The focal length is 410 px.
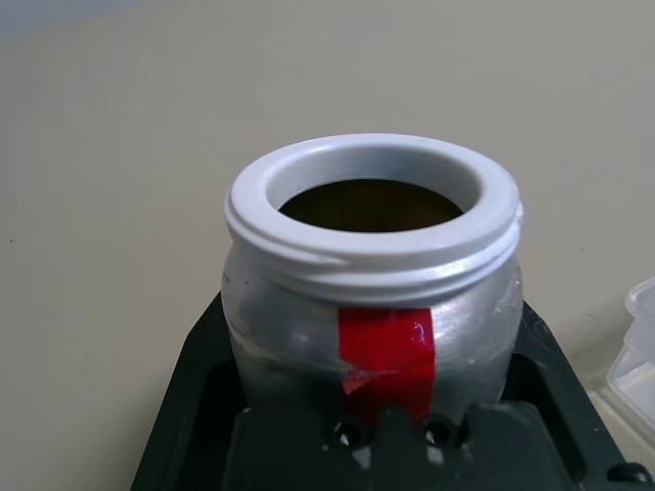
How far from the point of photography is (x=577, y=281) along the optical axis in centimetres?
17.7

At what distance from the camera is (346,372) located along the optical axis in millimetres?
66

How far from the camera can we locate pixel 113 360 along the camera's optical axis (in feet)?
0.558

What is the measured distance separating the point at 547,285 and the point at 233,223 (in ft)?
0.508

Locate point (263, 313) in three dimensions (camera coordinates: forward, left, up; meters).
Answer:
(0.073, 0.012, -0.012)

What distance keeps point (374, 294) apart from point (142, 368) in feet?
0.454

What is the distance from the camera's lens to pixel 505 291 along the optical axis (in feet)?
0.249

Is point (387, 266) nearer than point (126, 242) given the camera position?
Yes

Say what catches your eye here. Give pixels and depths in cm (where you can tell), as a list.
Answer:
- white neck ring (492,210)
- open bottle (374,339): 6.6 cm

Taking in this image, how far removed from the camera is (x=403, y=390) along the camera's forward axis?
0.067 m

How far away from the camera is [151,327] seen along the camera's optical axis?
0.593ft

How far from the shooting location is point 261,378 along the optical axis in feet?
0.249

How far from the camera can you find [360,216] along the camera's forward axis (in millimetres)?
103

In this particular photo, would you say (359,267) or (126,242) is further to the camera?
(126,242)

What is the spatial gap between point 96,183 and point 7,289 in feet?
0.311

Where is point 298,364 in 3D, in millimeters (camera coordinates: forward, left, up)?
(69, 5, -20)

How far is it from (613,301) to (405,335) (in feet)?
0.477

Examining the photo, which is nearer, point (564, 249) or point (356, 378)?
point (356, 378)
